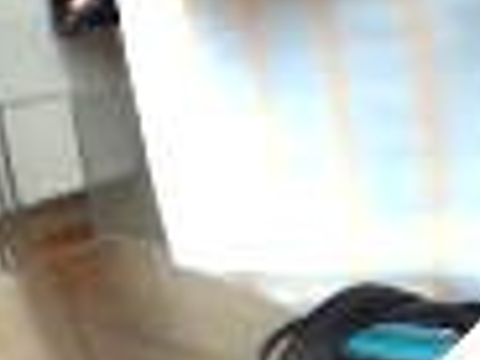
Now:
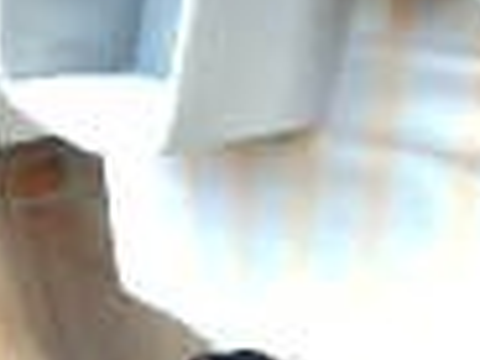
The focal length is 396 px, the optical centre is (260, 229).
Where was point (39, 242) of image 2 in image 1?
[77, 319]
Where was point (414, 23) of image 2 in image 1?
out of view
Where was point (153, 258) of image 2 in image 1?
[213, 194]
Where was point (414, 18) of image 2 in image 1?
out of view
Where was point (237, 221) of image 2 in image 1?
[325, 76]
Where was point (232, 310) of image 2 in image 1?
[337, 218]
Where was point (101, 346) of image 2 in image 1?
out of view
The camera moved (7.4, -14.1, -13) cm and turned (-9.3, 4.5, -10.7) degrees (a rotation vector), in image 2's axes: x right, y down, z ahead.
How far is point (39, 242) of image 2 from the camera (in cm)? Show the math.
Same point in image 1: (77, 319)
Lens distortion: too large to triangulate
Depth ≈ 260.8 cm
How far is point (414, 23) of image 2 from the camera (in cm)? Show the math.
Same point in image 1: out of view, so can't triangulate
Depth ≈ 24.4 cm
